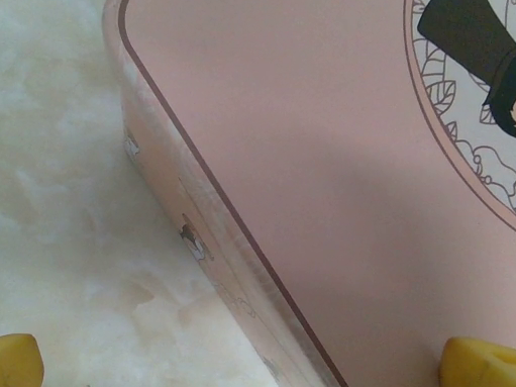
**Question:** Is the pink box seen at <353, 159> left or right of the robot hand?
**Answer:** right

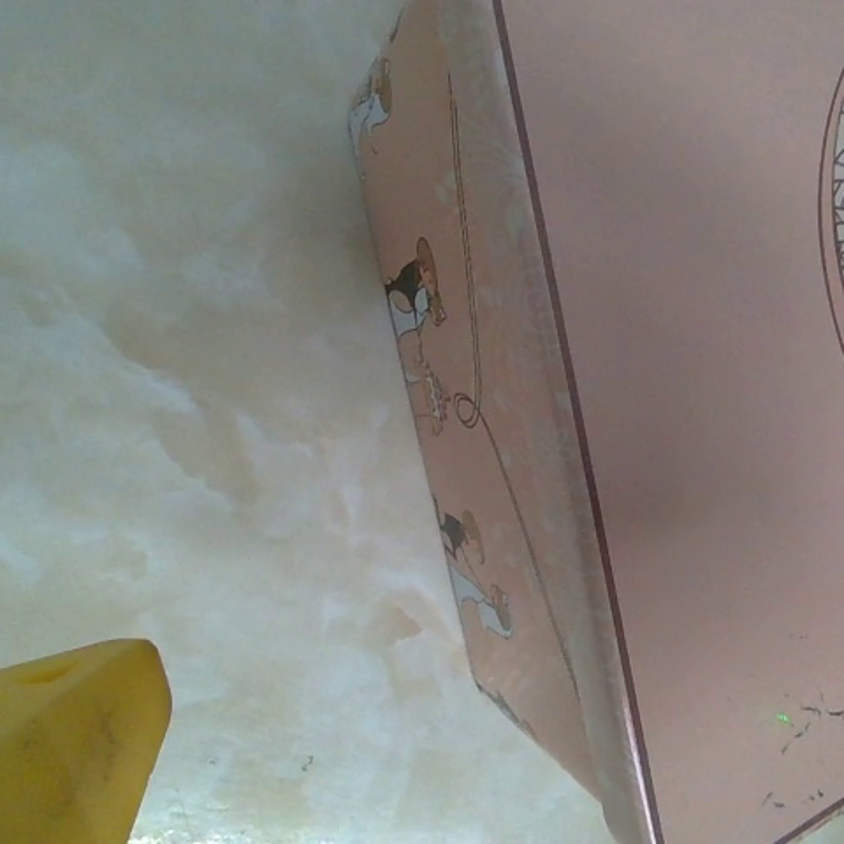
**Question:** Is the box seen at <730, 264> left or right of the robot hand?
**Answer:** right

